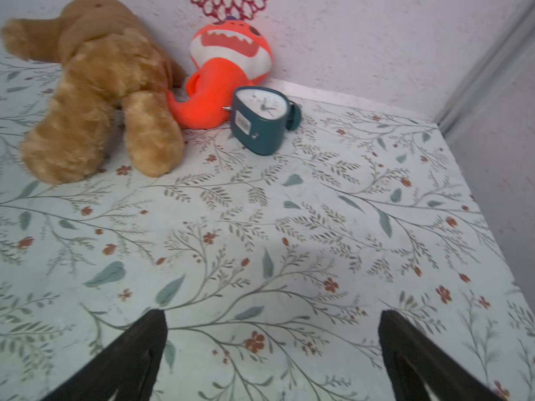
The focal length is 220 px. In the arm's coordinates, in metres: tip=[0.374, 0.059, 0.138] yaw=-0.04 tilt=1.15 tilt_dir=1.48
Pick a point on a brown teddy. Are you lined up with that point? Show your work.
Brown teddy: at (118, 70)
Where the gripper would land, going straight down: (257, 358)
Gap right in the picture ~ -0.180 m
Gap up in the picture ~ 0.249 m
Picture right, in the arm's axes = (cos(yaw), sin(yaw)) = (cos(-0.04), sin(-0.04)) = (0.999, -0.040)
Picture up, in the arm's axes = (-sin(yaw), cos(yaw)) = (0.040, 0.999)
Move = gap right * picture right + gap up * picture up = -0.180 * (0.999, -0.040) + 0.249 * (0.040, 0.999) = (-0.170, 0.256) m
New position = tip + move = (0.374, 0.059) + (-0.170, 0.256) = (0.204, 0.315) m
Length of the move = sqrt((-0.170)**2 + 0.256**2) = 0.307 m
Lined up (within 0.02 m)? 0.307 >= 0.02, so no
